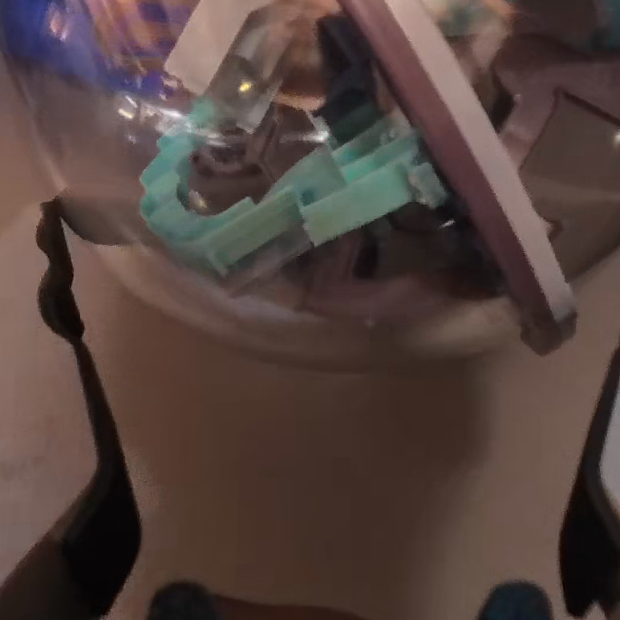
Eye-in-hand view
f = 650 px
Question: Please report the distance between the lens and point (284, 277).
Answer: 10.3 cm

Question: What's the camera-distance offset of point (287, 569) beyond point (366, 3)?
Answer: 13.6 cm

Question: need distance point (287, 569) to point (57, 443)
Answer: 14.7 cm

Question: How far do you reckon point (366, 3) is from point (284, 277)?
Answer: 4.4 cm

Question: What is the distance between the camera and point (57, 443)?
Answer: 7.9 cm

